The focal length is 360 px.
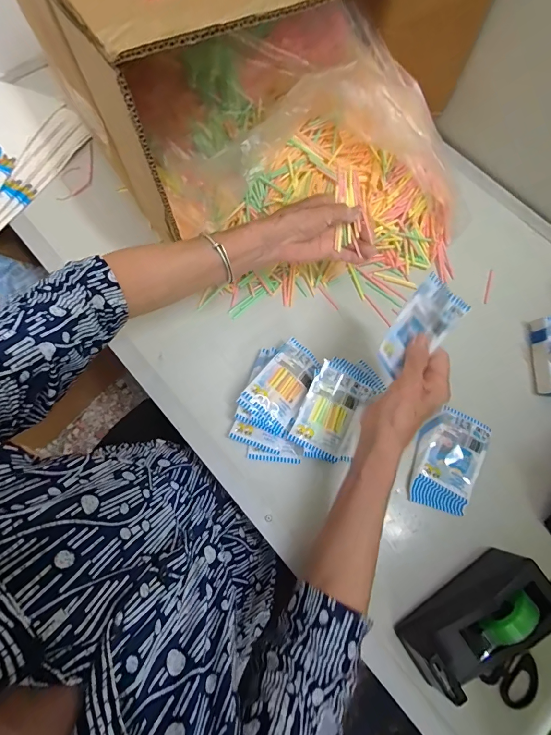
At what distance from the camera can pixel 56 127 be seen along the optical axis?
1.874 feet

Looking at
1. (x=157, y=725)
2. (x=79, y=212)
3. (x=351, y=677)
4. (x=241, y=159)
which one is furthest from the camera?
(x=79, y=212)

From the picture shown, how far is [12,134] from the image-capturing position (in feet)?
1.82

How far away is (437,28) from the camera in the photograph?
1.591ft

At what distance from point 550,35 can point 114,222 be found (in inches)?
28.78

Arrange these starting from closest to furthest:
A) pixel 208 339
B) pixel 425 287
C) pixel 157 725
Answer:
pixel 157 725 < pixel 425 287 < pixel 208 339

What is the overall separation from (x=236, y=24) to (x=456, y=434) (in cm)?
46.3

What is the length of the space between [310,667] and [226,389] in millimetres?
295

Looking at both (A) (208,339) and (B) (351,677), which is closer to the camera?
(B) (351,677)

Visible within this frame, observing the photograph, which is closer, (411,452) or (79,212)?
(411,452)

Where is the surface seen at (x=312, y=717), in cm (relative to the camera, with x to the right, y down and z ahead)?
(2.8, 26.0, 27.0)

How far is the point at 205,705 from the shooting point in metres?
0.24

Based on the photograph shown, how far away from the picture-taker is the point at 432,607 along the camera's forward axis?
1.269ft

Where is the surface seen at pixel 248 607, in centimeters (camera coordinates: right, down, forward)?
(-3.3, 29.3, 44.6)

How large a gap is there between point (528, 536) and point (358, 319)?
0.34 metres

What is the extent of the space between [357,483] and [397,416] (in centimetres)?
7.3

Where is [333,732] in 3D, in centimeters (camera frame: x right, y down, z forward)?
(4.4, 27.7, 27.7)

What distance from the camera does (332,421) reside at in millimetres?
429

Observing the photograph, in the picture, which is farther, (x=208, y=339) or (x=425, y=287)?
(x=208, y=339)

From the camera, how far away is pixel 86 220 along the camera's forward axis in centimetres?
57.3

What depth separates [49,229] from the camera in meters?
0.56

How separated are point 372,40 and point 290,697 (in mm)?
752

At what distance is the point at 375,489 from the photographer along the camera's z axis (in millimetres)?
328
